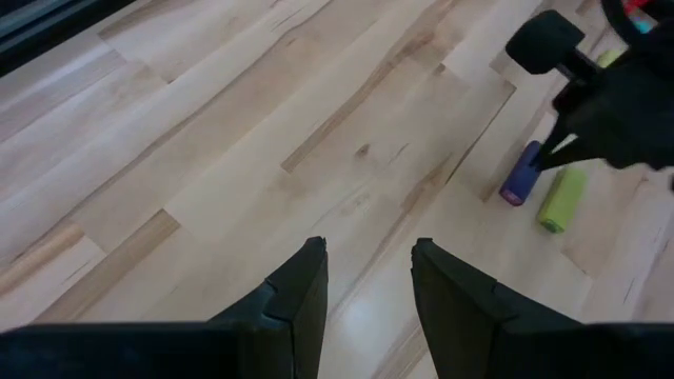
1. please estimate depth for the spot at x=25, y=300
248 mm from the camera.
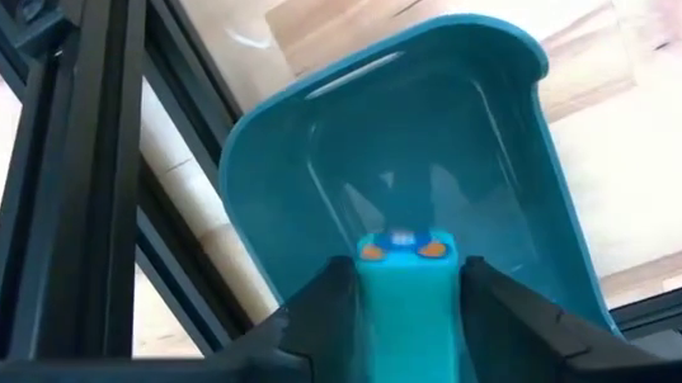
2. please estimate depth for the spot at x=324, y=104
175 mm from the camera.
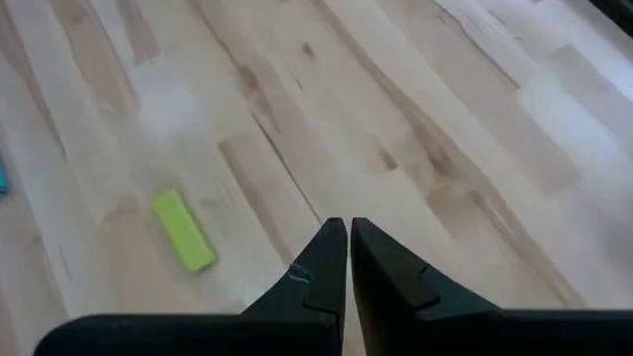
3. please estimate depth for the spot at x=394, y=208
330 mm from the camera.
